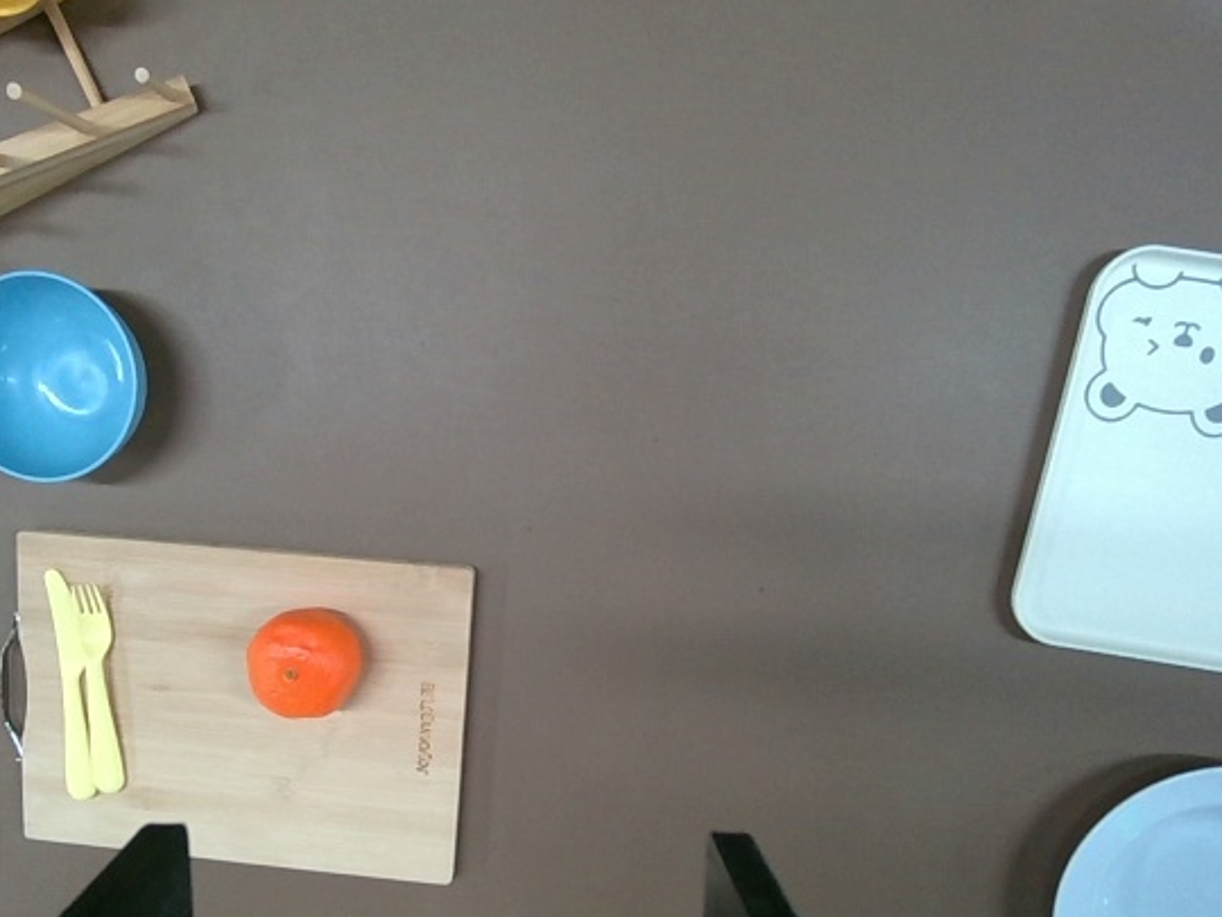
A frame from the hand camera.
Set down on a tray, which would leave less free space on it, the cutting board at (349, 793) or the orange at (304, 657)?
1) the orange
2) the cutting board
2) the cutting board
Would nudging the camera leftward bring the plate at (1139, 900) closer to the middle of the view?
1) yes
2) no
2) no
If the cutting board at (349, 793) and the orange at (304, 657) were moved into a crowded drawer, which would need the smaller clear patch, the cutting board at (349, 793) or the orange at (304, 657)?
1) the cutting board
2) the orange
2) the orange
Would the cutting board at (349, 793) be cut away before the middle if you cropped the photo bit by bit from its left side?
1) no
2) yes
2) yes
